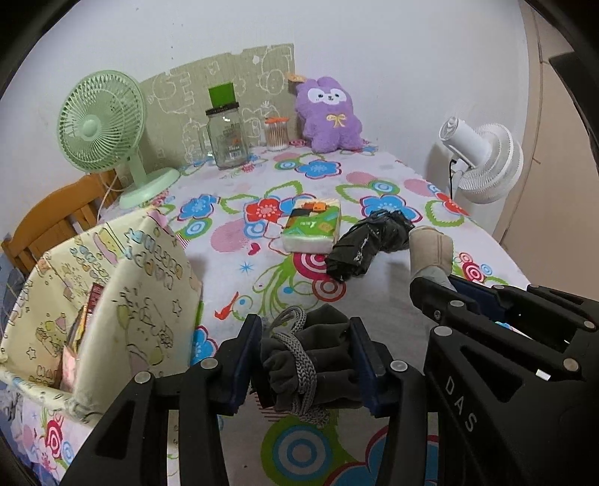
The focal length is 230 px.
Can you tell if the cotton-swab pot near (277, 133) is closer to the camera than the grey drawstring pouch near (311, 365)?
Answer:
No.
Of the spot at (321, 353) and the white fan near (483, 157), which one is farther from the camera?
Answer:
The white fan near (483, 157).
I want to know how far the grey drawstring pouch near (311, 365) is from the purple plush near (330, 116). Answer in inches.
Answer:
Roughly 18.9 in.
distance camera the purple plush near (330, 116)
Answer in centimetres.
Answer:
Roughly 41.4 cm.
